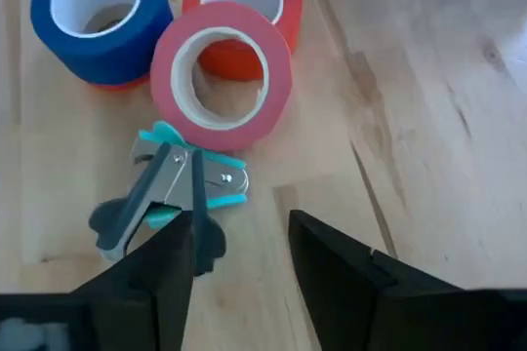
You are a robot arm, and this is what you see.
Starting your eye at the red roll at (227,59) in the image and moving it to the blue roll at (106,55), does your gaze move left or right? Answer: left
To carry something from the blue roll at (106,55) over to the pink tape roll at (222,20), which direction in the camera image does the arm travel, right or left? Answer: right
